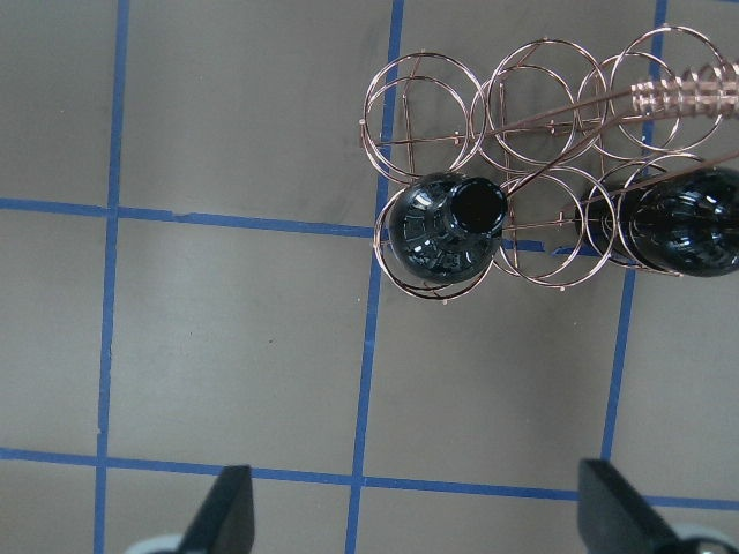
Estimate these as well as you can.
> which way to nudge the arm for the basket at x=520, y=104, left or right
Right, as far as I can tell.
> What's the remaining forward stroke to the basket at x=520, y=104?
34.0 cm in the pointing direction.
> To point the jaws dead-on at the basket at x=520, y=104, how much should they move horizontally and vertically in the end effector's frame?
It's 12.1 cm right and 18.4 cm up in the gripper's frame.
